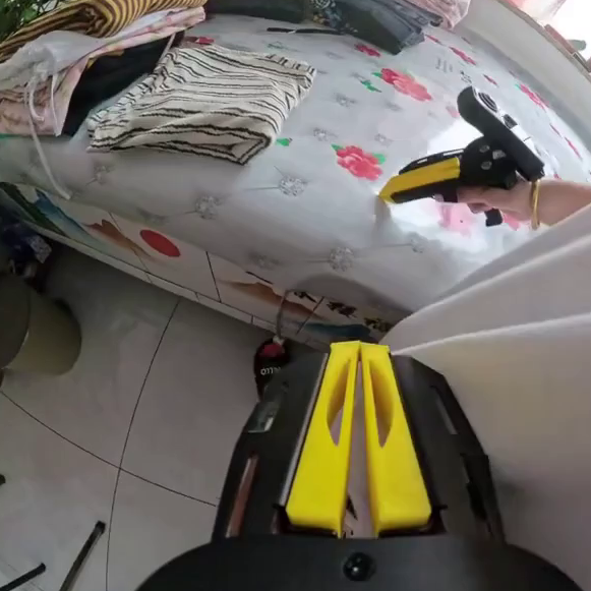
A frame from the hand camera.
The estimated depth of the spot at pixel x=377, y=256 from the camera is 16.1 in.
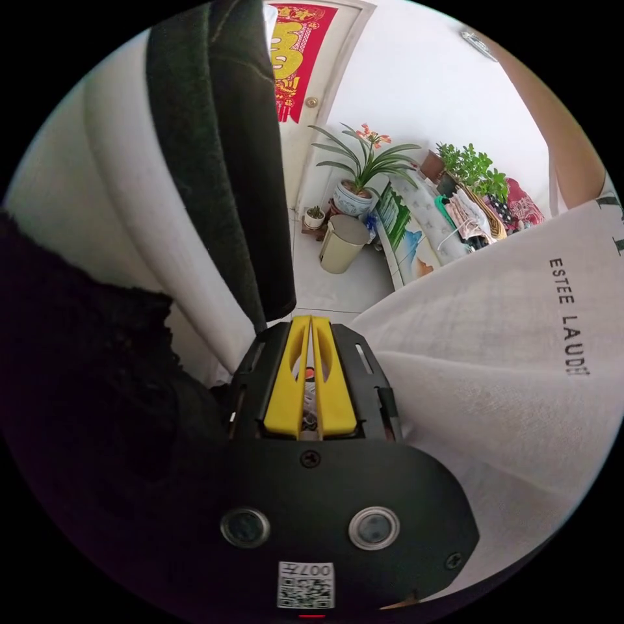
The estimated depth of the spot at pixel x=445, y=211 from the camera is 28.4 in.
